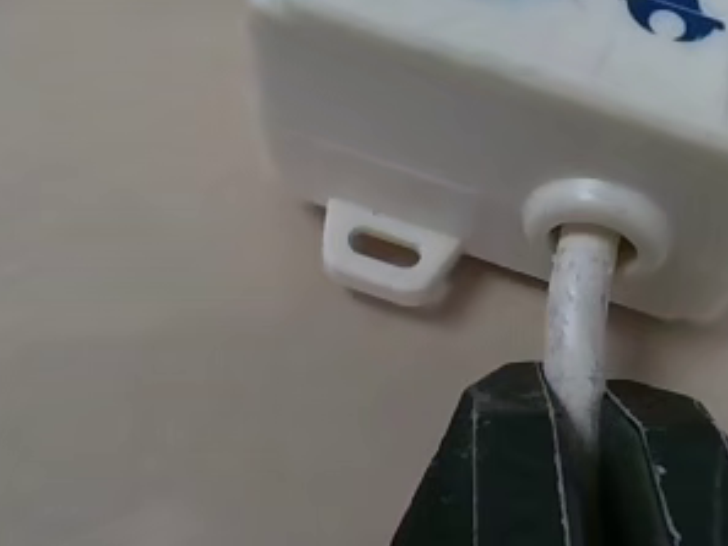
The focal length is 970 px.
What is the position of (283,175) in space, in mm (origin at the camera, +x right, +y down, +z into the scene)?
(-9, -11, 113)

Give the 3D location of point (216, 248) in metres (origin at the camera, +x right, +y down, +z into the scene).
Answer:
(-0.018, -0.003, 0.126)

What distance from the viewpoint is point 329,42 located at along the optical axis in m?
0.10

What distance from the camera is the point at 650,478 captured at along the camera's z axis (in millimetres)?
69

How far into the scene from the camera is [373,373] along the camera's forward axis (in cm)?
11.8

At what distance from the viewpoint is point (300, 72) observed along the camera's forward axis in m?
0.10

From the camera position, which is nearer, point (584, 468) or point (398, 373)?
point (584, 468)

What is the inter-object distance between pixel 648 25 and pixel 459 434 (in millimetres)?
47

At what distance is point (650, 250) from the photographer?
0.326 ft

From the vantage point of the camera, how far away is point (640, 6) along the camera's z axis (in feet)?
0.32

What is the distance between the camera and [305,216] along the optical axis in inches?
5.00

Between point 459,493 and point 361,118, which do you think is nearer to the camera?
point 459,493

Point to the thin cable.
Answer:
(574, 312)

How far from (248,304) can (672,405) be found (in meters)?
0.06

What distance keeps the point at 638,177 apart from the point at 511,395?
26mm

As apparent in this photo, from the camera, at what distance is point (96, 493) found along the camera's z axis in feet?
0.37
